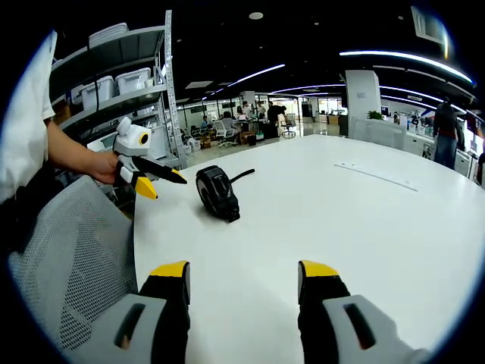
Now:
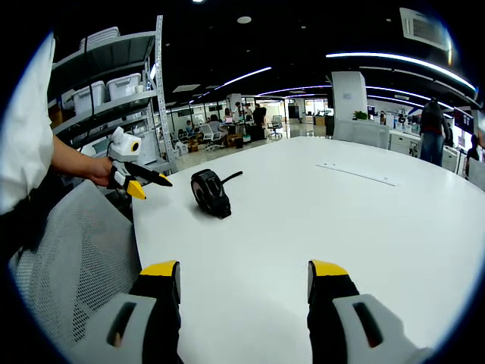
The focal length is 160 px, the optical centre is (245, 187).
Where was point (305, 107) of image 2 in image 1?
[319, 106]
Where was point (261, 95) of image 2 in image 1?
[274, 93]
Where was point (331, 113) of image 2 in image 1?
[345, 112]
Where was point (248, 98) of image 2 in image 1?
[261, 96]
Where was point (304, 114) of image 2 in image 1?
[317, 112]
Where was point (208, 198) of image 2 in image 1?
[213, 198]
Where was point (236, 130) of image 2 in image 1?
[250, 127]
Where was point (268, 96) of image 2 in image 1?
[282, 94]
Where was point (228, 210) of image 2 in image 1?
[236, 213]
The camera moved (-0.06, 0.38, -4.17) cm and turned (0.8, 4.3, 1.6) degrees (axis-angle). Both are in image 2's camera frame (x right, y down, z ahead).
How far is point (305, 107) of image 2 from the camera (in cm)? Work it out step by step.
In image 1: (319, 106)
Lens distortion: too large to triangulate
Depth ≈ 519.0 cm
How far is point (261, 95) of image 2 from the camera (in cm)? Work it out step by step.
In image 1: (274, 93)
Lens distortion: too large to triangulate
Depth ≈ 518.1 cm
